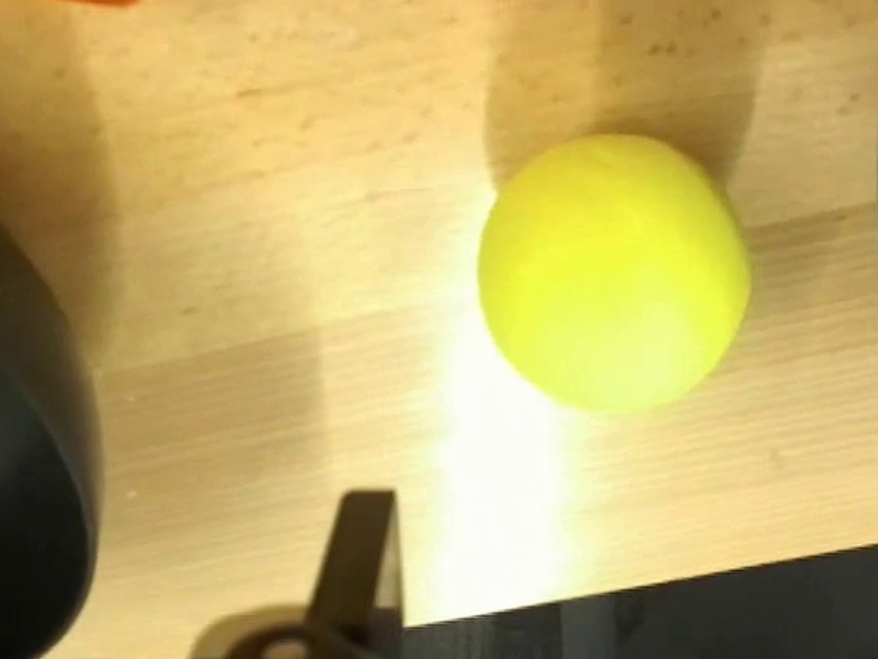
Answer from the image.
I'd like to know the width of the yellow ball-shaped fruit seen at x=615, y=271.
A) 39mm B) 57mm
B
